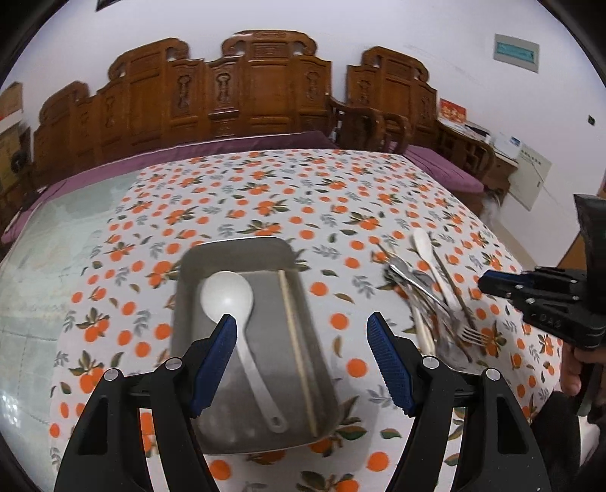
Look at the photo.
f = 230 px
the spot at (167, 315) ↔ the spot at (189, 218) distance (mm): 192
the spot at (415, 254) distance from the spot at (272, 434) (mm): 317
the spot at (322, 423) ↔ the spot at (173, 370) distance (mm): 160
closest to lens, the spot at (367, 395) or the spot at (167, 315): spot at (367, 395)
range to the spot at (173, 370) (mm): 67
